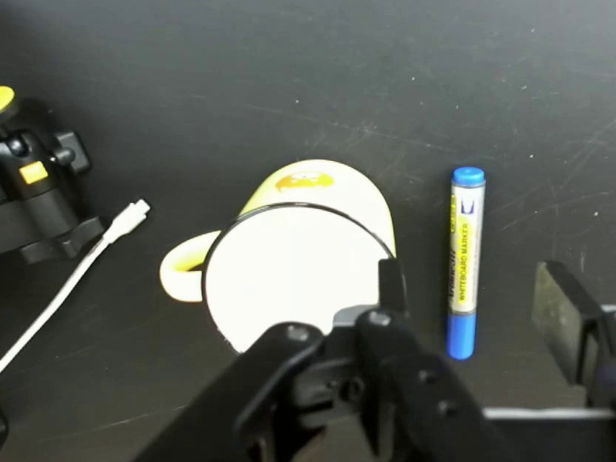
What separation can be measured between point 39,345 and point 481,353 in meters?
0.306

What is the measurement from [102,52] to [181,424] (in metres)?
0.266

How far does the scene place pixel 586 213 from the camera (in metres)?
0.310

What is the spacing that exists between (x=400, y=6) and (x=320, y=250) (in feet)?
0.449

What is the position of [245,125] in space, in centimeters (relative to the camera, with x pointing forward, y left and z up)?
(31.6, 3.5, 6.0)

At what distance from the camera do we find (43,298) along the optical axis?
0.384 m

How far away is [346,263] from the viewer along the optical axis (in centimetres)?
24.2

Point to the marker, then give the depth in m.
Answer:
(465, 254), 0.311 m

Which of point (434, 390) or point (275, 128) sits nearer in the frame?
point (434, 390)

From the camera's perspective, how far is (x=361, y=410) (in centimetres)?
11.8

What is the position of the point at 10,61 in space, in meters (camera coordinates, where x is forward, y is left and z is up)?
(0.318, 0.160, 0.092)

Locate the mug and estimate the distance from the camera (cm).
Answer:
(350, 194), 26.8 cm

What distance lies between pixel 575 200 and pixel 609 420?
0.247m

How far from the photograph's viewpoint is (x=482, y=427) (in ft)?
0.263

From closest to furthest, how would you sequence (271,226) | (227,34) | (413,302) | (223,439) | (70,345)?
(223,439)
(271,226)
(227,34)
(413,302)
(70,345)

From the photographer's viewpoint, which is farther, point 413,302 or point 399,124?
point 413,302

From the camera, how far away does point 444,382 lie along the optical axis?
0.093 metres

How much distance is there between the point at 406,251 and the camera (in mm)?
335

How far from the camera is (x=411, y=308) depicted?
35.2 centimetres
